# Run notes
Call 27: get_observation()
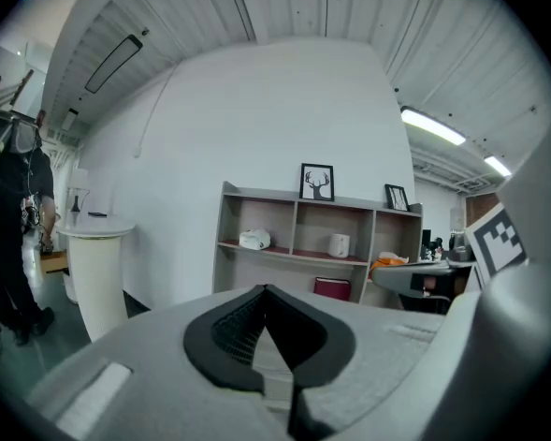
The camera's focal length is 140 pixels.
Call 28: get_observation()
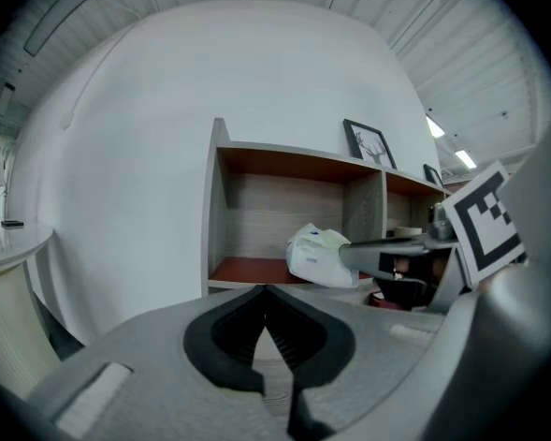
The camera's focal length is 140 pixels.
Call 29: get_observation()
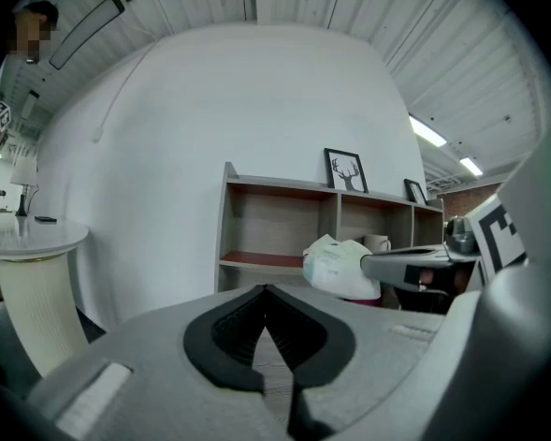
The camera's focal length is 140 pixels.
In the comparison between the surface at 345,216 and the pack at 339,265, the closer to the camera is the pack at 339,265.
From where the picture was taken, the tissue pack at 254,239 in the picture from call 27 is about 21 inches away.
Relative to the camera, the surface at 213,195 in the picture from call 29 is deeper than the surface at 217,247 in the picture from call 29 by 5 inches.
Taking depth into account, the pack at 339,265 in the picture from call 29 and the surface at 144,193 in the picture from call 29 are 28 inches apart.
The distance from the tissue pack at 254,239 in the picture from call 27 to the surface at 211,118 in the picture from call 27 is 33 inches.
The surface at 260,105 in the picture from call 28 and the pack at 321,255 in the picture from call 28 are 16 inches apart.
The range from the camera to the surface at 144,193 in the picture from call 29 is 18 inches.
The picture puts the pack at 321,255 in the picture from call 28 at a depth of 7 inches.
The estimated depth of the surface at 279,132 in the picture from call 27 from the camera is 27 inches.
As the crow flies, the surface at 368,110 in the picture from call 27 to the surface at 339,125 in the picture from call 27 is 10 inches.
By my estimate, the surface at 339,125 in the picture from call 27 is 26 inches from the camera.
